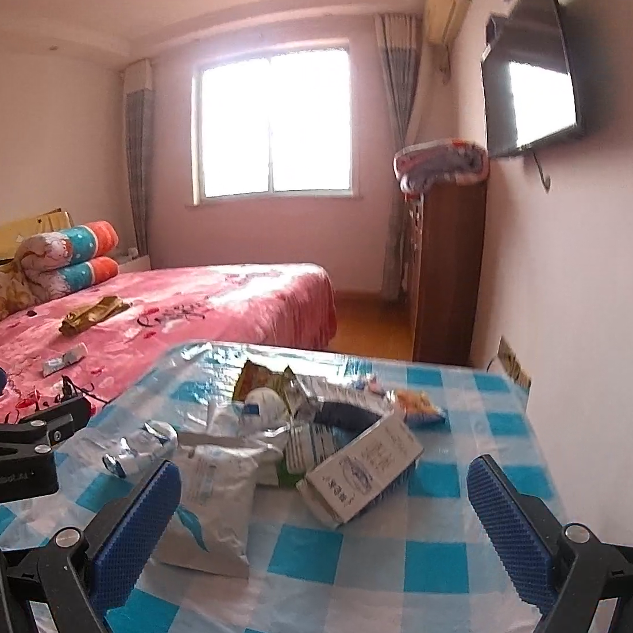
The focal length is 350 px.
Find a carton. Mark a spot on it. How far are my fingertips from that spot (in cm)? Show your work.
Where the fingertips would meet: at (329, 459), depth: about 12.9 cm
Carton: at (365, 470), depth: about 31.7 cm
Ahead = object depth - fingertip depth = 31.7 - 12.9 = 18.8 cm
Right of the fingertips: about 3.4 cm
Down from the fingertips: about 6.4 cm
Total distance = sqrt(ahead^2 + right^2 + down^2) = sqrt(18.8^2 + 3.4^2 + 6.4^2) = 20.1 cm
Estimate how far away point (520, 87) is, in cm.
65.9
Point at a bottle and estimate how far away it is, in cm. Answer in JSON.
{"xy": [141, 446], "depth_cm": 35.5}
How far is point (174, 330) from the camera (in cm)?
99.9
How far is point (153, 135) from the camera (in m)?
2.508
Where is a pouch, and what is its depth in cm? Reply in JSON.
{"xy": [208, 511], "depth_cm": 27.5}
